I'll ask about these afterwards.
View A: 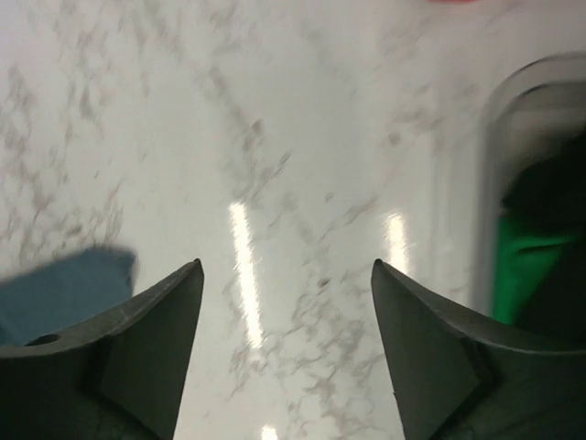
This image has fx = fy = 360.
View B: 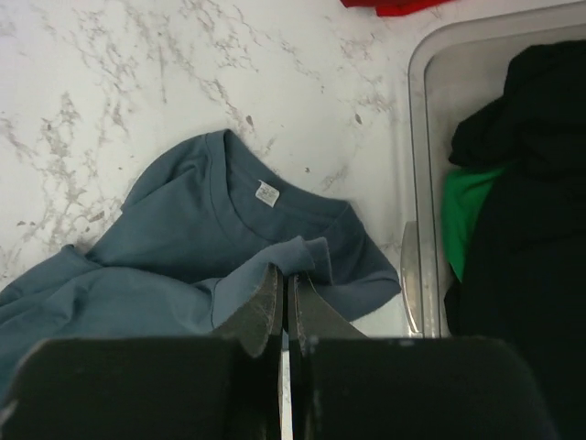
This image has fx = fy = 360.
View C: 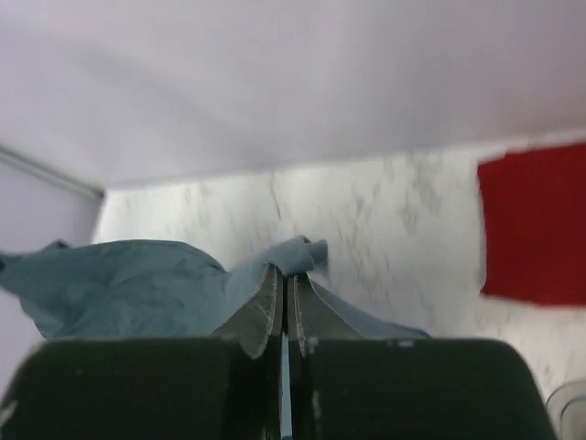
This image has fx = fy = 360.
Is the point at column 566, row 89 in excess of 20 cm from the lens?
Yes.

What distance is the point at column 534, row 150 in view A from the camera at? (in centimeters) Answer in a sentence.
In camera coordinates, the point at column 534, row 150 in view A has a depth of 29.8 cm.

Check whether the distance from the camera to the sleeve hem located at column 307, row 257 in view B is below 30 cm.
Yes.

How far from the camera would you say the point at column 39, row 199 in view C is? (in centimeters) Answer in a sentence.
Looking through the camera, the point at column 39, row 199 in view C is about 80.1 cm away.

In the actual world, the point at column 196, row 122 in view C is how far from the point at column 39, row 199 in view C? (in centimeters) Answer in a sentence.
The point at column 39, row 199 in view C lies at a distance from the point at column 196, row 122 in view C of about 48.8 cm.

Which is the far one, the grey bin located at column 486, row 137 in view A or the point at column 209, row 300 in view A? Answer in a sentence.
When the grey bin located at column 486, row 137 in view A and the point at column 209, row 300 in view A are compared by camera distance, the farther is the point at column 209, row 300 in view A.

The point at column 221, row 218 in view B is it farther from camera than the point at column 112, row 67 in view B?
No.

